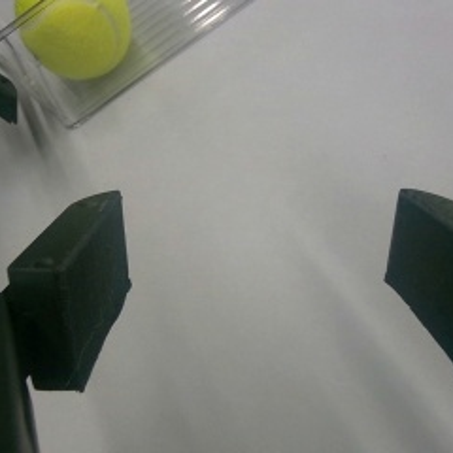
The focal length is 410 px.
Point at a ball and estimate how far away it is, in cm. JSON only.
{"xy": [76, 33], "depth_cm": 23.0}
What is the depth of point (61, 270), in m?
0.07
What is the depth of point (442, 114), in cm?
19.2
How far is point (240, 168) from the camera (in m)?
0.21
